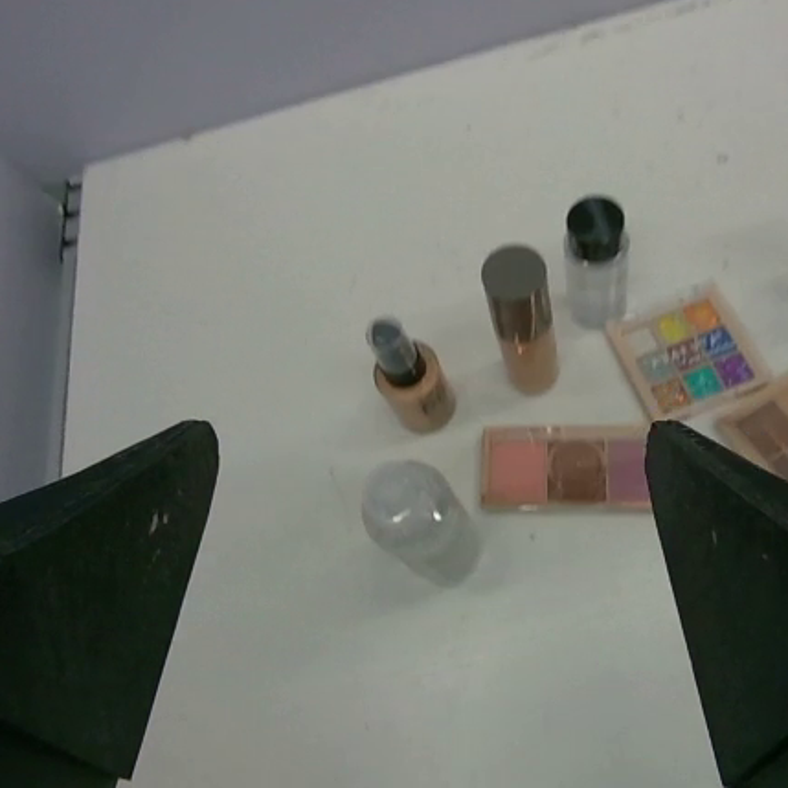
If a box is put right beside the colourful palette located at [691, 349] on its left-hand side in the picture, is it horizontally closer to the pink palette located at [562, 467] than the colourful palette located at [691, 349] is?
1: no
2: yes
2
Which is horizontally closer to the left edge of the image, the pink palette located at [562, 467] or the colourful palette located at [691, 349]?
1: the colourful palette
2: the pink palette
2
